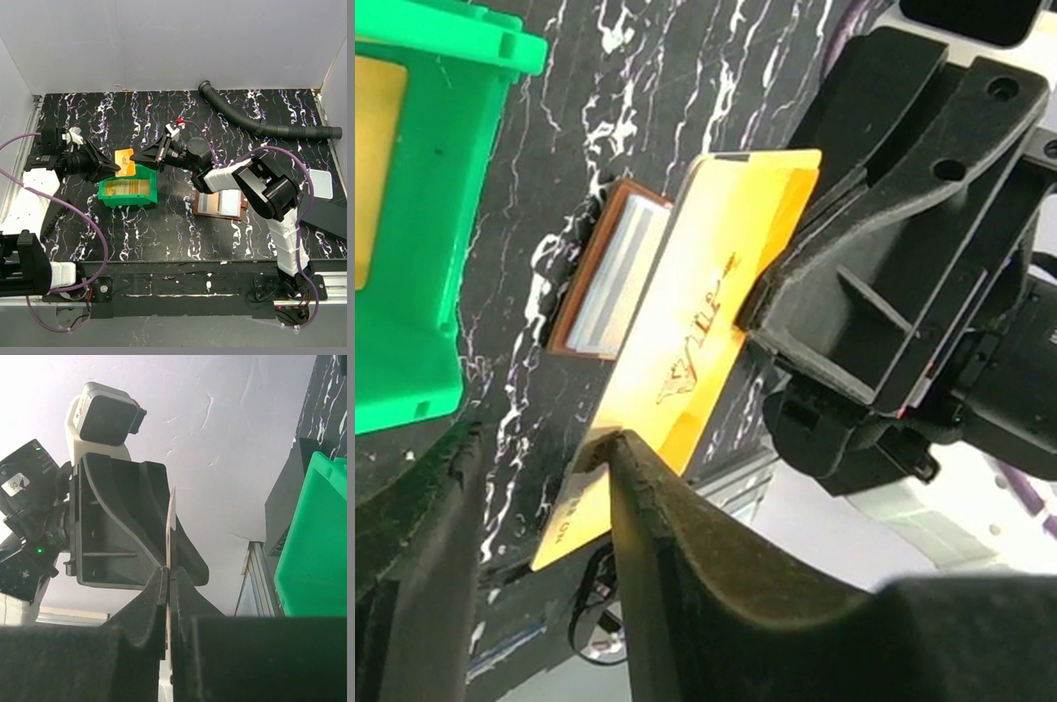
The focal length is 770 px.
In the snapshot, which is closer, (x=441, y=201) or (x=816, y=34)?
(x=441, y=201)

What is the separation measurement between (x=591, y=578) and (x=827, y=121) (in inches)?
19.33

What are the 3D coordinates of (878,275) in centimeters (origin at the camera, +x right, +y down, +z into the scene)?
(4.7, -2.1, 22.7)

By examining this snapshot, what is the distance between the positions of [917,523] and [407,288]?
0.838 feet

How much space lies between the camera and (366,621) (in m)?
0.056

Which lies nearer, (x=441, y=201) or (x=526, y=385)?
(x=441, y=201)

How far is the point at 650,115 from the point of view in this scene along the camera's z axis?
422 millimetres

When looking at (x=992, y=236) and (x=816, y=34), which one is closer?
(x=992, y=236)

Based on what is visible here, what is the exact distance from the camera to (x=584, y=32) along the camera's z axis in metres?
0.345

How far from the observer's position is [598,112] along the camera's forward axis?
379 mm

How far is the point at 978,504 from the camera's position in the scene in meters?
0.372

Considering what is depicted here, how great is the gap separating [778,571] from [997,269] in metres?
0.188

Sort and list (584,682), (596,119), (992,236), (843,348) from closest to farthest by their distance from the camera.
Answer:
(843,348) → (992,236) → (596,119) → (584,682)

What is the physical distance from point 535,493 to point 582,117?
0.244 m

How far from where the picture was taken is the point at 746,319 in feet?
0.538

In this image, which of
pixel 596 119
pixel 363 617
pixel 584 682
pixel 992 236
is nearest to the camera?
pixel 363 617

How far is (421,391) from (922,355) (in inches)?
5.94

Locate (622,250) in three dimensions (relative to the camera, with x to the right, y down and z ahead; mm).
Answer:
(-48, -57, 433)

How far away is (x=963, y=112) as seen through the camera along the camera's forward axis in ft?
0.730

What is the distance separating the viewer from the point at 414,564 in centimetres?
7.6

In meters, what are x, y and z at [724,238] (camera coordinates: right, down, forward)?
(0.003, -0.020, 0.140)

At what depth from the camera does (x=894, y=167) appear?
0.688ft

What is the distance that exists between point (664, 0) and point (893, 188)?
24.1cm
